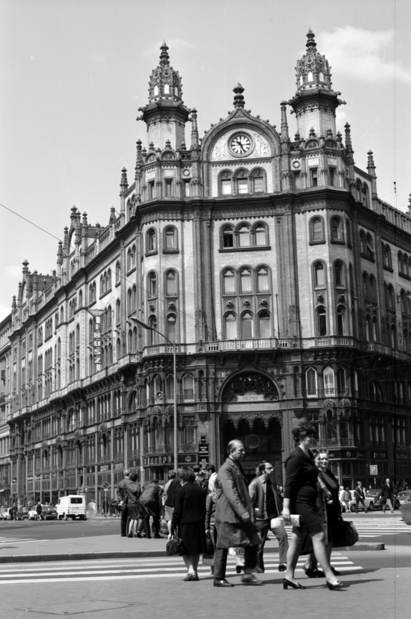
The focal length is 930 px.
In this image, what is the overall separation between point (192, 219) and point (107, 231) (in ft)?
47.0

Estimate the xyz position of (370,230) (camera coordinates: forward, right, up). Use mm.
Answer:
(71250, 12728, 6066)

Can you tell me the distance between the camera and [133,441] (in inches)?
2692

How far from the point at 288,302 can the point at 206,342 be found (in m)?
6.31

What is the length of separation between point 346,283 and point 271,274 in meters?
5.29

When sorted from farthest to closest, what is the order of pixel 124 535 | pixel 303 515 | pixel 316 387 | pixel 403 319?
pixel 403 319 > pixel 316 387 > pixel 124 535 > pixel 303 515

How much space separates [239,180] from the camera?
2655 inches

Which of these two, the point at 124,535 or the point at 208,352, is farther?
the point at 208,352

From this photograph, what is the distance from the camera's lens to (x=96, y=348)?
78125 mm

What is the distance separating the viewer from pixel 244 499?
12.8 metres

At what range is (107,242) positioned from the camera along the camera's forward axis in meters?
78.8

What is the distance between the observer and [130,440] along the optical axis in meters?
69.1

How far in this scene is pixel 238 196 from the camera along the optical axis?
217 ft

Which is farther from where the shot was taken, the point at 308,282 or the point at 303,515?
the point at 308,282

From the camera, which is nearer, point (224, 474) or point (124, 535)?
point (224, 474)

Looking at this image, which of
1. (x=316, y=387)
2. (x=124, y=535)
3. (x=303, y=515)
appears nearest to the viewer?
(x=303, y=515)

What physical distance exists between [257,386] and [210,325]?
5.29m

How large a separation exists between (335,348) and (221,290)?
357 inches

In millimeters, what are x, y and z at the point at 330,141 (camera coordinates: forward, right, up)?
(66812, 9028, 12172)

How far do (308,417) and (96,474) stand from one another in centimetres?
2263

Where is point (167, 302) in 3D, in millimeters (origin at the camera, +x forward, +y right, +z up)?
(65062, -2695, 476)

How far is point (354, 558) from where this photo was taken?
16938 mm

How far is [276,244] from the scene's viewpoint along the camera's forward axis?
65.6 metres
